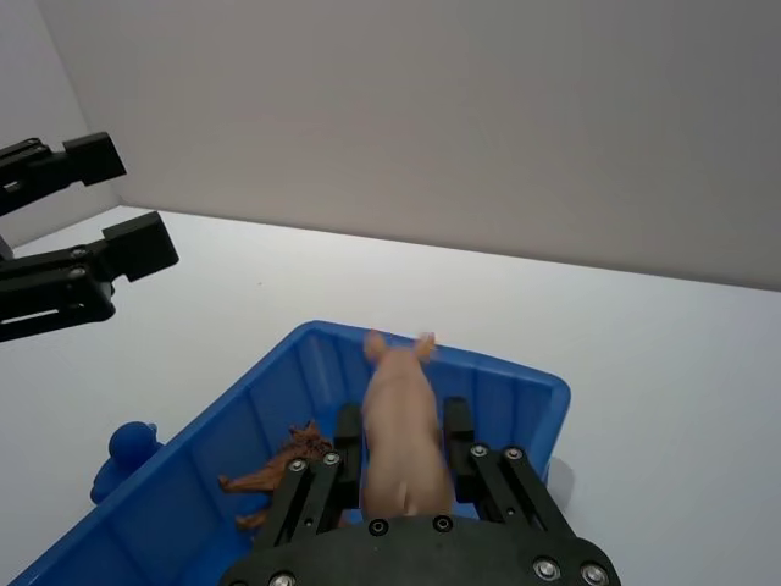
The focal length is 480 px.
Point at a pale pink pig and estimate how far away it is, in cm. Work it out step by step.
Location: (402, 427)
Opposite edges: (364, 423), (437, 422)
Size in pixels = sqrt((437 - 364)**2 + (423 - 422)**2) = 73 px
Physical size ~ 2.4 cm
Distance from the camera = focal length * physical size / size in pixels = 480 * 2.4 / 73 = 15.8 cm
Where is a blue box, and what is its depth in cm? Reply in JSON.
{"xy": [275, 391], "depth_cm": 30.0}
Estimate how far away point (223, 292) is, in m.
0.518
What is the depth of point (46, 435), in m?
0.358
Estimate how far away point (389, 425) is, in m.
0.152
